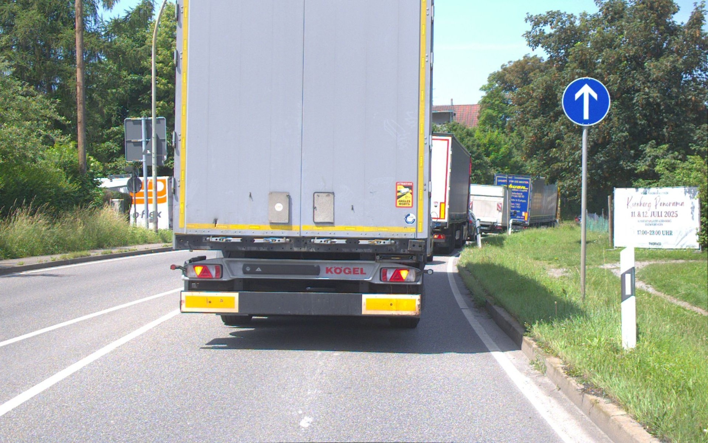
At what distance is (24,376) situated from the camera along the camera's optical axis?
10705mm

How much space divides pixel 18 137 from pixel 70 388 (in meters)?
21.8

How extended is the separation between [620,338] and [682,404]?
12.9 ft

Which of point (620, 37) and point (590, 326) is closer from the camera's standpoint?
point (590, 326)

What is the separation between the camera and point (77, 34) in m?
45.0

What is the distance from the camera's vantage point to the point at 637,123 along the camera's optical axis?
40.4 m

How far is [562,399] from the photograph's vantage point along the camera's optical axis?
32.5ft

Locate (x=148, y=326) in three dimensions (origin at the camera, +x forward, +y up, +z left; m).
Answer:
(15.04, -1.30, 2.42)

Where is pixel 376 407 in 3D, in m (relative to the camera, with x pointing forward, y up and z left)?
(9.38, -1.41, -0.18)

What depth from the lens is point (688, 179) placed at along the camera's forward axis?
3672cm

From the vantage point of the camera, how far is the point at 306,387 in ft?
33.8

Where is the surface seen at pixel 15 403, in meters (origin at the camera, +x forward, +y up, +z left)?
(9.29, -1.36, 2.47)

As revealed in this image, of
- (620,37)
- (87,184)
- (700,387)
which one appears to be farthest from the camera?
(620,37)

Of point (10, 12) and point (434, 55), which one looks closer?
point (434, 55)

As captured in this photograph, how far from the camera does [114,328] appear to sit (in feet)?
48.2

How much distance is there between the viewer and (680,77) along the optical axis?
3977 centimetres

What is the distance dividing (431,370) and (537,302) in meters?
5.02

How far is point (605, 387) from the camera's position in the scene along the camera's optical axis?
913 centimetres

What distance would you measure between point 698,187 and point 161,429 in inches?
1162

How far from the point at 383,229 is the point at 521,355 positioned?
193cm

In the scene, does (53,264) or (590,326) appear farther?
(53,264)

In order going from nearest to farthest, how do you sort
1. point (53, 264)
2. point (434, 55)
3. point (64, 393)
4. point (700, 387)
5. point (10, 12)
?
point (700, 387) → point (64, 393) → point (434, 55) → point (53, 264) → point (10, 12)

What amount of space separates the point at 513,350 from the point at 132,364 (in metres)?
4.03
